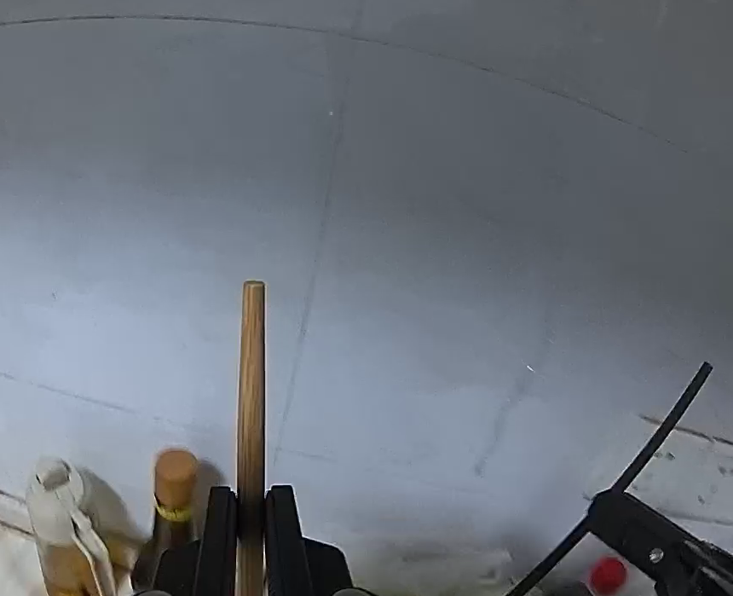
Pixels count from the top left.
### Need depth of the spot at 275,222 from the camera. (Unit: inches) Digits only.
12.1

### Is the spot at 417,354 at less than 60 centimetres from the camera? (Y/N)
Y.

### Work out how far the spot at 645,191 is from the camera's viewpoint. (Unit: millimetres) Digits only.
288

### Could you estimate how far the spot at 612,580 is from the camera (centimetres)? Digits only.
36.1

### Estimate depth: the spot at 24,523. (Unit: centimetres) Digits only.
45.2

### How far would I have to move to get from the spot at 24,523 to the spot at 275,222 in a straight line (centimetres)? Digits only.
46.2

